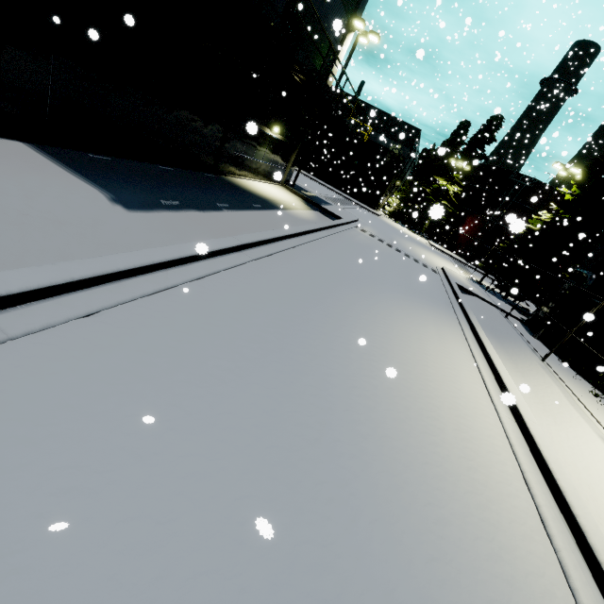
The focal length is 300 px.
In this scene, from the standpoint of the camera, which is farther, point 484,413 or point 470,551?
point 484,413

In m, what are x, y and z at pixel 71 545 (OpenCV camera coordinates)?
(-1.52, 1.61, 2.00)

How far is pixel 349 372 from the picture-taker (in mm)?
5262

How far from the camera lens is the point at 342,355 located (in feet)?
18.5

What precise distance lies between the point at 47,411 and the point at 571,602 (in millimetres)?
5812

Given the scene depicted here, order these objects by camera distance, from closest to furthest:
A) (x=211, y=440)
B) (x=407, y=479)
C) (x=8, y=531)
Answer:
(x=8, y=531) < (x=211, y=440) < (x=407, y=479)

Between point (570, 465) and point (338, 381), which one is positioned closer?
point (338, 381)

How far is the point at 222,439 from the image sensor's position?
10.3ft

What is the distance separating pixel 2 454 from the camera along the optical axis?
2225 mm

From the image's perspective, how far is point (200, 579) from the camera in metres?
2.14

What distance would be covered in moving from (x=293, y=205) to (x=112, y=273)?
41.5 feet

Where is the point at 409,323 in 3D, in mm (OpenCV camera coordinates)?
(3187, 632, 8984)

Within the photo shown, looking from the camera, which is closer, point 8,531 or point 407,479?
point 8,531

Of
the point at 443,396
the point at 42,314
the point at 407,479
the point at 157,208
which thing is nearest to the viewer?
the point at 42,314

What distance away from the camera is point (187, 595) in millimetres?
2047

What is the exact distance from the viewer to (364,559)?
2.77 m

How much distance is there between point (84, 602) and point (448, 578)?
10.3ft

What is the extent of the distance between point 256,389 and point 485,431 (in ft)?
15.2

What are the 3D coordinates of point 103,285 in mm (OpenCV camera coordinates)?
(-2724, -226, 4141)

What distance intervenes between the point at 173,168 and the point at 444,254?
1347 inches

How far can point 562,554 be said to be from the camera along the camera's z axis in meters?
3.84

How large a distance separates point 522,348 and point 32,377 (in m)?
15.6

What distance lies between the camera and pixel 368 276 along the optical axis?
37.3 feet
